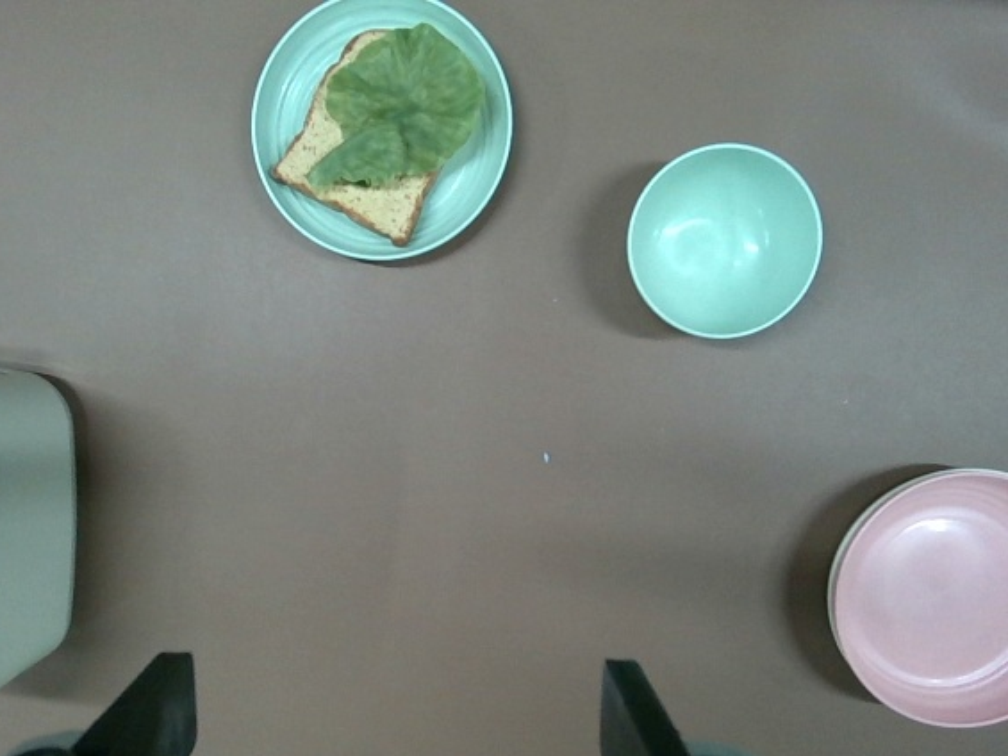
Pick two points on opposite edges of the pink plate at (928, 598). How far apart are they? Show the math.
Real size ≈ 18.8 cm
Opposite edges: (917, 478), (917, 721)
Apparent size = 721 - 478 = 243 px
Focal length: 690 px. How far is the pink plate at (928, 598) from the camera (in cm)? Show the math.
Depth = focal length · real size / apparent size = 690 · 18.8 / 243 = 53.4 cm
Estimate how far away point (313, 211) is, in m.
0.54
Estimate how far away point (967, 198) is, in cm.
51.5
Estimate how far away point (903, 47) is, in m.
0.51
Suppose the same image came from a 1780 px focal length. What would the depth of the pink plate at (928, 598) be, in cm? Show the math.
Depth = focal length · real size / apparent size = 1780 · 18.8 / 243 = 137.7 cm
